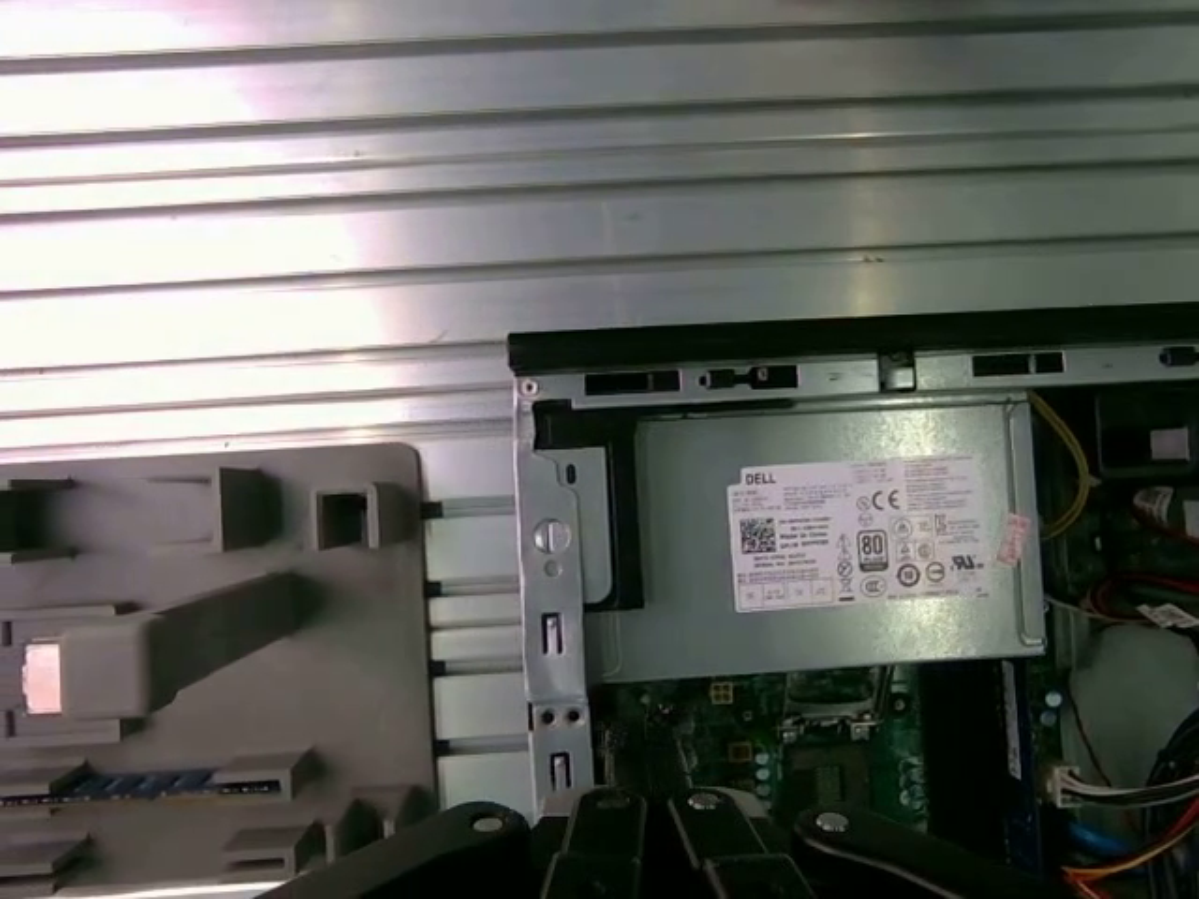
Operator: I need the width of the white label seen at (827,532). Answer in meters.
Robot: 0.04
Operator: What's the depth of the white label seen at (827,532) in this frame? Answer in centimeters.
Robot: 22
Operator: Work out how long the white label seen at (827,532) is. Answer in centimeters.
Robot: 8
